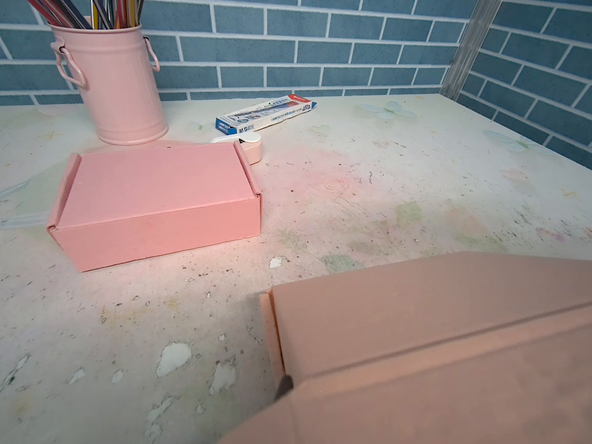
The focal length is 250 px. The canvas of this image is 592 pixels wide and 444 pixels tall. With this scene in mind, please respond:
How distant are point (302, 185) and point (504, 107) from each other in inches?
23.11

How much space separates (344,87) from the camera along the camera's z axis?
0.617m

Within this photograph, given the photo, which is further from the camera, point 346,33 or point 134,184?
point 346,33

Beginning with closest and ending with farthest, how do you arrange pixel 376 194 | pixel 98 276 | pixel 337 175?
pixel 98 276
pixel 376 194
pixel 337 175

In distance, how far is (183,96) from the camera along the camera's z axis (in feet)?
1.697

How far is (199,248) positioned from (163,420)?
12.4 cm

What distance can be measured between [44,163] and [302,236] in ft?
1.072

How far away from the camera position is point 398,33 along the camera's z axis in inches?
23.07

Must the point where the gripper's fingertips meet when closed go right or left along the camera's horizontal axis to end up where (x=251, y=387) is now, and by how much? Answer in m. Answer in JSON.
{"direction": "left", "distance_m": 0.026}

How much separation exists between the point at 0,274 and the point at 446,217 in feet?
1.383

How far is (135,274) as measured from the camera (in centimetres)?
20.0

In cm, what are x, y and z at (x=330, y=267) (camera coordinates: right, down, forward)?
(3.1, 4.0, 22.2)

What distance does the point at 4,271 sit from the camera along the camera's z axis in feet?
0.636

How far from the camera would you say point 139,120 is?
1.125ft

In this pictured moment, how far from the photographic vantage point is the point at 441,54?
653 millimetres

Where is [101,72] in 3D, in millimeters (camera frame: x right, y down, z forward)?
(-224, -159, 299)

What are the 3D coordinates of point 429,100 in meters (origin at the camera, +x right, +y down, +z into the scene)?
(0.316, -0.264, 0.617)

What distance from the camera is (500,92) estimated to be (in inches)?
23.81

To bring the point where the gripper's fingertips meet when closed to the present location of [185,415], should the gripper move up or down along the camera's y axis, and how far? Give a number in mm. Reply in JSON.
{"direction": "down", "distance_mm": 46}

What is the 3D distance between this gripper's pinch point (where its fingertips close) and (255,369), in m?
0.077

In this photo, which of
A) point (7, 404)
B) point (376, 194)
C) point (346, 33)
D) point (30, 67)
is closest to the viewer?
point (7, 404)

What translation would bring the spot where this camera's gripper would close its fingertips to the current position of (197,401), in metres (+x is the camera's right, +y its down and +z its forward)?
(-0.057, 0.041, 0.051)

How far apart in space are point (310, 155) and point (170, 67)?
33.0 cm

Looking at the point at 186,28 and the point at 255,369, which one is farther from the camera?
the point at 186,28

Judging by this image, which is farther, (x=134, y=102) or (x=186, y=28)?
(x=186, y=28)

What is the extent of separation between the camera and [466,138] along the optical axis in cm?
47.1

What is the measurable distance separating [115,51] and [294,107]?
26.3 cm
